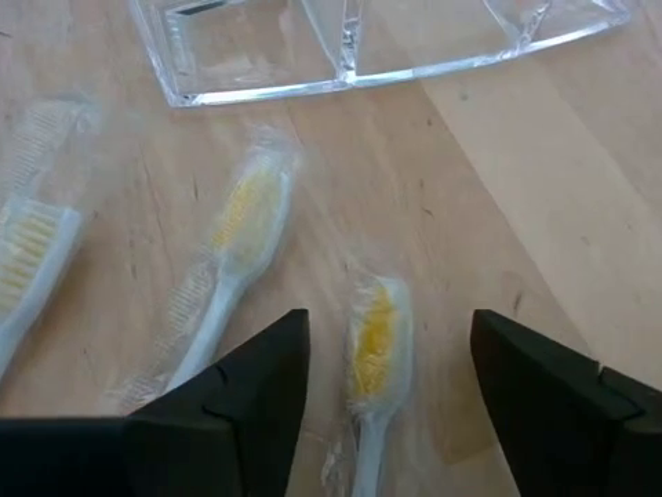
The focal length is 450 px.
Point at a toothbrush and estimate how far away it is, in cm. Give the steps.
Pixel: (379, 333)
Endpoints: (349, 386), (408, 386)
Apparent size = 408 − 349 = 59 px
Real size ≈ 1.4 cm
Depth = focal length × real size ÷ apparent size = 450 × 1.4 ÷ 59 = 10.7 cm
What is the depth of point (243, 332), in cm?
11.0
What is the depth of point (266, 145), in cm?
13.5
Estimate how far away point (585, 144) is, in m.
0.146
